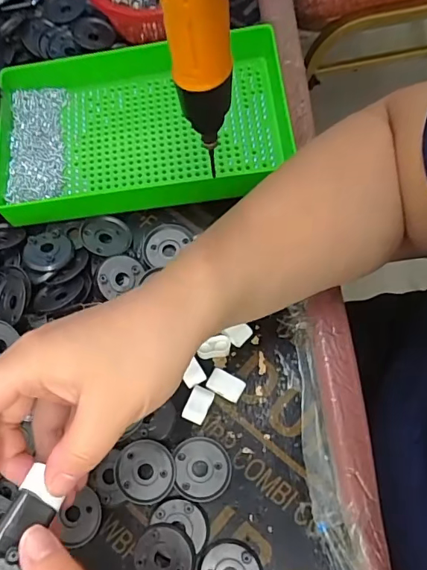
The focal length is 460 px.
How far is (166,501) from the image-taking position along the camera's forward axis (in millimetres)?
309

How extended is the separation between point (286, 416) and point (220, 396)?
0.165ft

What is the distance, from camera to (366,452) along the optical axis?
0.324 metres

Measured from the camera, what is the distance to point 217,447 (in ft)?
1.064

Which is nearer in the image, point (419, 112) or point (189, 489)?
point (189, 489)

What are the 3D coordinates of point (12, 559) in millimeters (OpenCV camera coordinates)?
(-94, 129, 194)

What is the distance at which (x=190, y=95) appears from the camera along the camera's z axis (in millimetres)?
277

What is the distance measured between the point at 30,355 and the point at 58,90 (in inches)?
12.66

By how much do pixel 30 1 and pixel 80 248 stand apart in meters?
0.314

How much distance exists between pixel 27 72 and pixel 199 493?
39.6 cm

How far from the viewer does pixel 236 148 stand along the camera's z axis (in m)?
0.419

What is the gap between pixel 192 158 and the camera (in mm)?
415

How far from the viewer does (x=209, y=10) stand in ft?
0.762

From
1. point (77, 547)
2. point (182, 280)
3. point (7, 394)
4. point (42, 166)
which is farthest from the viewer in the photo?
point (42, 166)

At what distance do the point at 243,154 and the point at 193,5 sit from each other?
7.47 inches

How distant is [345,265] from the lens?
0.317 m

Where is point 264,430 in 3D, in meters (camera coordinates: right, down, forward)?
(0.036, 0.109, 0.334)

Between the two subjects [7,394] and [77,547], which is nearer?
[7,394]

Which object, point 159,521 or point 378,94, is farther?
point 378,94

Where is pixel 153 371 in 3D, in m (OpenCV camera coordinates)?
(-0.030, 0.044, 0.224)

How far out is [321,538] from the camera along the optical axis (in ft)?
0.994

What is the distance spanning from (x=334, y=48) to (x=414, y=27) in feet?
0.468

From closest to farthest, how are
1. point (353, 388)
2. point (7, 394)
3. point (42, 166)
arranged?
1. point (7, 394)
2. point (353, 388)
3. point (42, 166)
